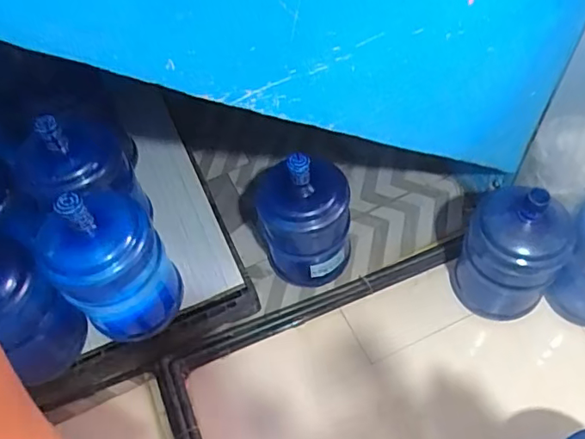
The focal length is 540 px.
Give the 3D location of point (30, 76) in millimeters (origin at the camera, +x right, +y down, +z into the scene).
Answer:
(-679, -371, 1421)

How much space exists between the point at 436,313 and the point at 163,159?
3.126ft

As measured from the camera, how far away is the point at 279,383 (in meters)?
1.514

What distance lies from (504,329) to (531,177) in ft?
1.953

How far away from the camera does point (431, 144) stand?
1.199m

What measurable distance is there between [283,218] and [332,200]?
131mm

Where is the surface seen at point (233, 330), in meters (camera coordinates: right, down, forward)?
(-0.165, 0.312, 1.521)

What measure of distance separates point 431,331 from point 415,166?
567 mm

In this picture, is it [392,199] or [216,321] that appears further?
[392,199]

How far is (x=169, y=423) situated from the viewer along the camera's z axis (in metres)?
1.465

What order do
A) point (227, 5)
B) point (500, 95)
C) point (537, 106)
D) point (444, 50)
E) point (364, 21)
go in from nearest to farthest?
point (227, 5), point (364, 21), point (444, 50), point (500, 95), point (537, 106)

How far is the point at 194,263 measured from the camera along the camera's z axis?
1.559 m

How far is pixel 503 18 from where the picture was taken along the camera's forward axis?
3.287 ft

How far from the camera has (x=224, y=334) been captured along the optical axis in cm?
151.2

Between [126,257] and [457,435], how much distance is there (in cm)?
94.0

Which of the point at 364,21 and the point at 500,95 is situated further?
the point at 500,95

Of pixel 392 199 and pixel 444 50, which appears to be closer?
pixel 444 50

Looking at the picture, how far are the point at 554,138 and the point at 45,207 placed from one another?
121.4cm

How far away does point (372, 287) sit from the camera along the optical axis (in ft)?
5.159

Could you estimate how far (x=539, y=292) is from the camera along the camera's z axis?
1356 mm

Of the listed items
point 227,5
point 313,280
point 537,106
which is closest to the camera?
point 227,5

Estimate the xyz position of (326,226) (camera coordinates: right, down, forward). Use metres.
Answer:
(0.086, 0.018, 1.358)

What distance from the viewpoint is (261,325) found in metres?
1.541
